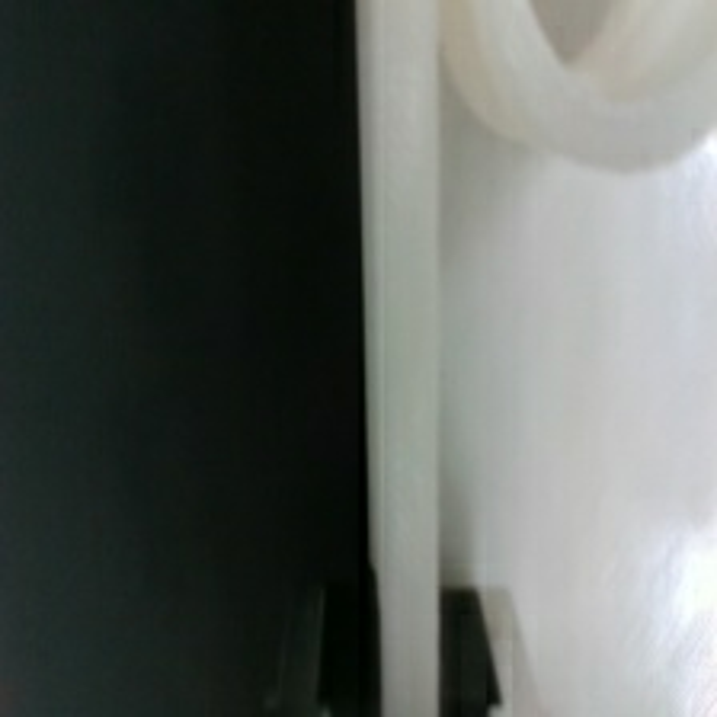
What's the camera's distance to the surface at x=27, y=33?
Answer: 9.5 centimetres.
